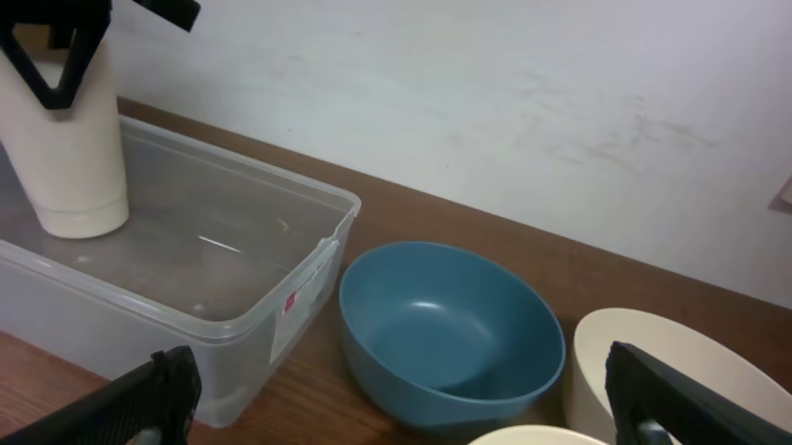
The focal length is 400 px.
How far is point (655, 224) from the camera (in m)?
0.578
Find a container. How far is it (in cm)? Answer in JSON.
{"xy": [207, 278], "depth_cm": 36.0}
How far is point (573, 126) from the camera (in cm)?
55.0
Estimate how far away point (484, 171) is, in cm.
61.0
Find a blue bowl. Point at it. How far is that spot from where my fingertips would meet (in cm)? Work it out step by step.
Where the fingertips would meet: at (391, 368), depth ≈ 9.5 cm
Blue bowl: at (454, 351), depth ≈ 34.5 cm
Forward = object depth - fingertip depth = 34.5 - 9.5 = 25.0 cm
Right of the fingertips ≈ 5.4 cm
Down from the fingertips ≈ 7.8 cm
Distance = √(forward² + right² + down²) = √(25.0² + 5.4² + 7.8²) = 26.7 cm
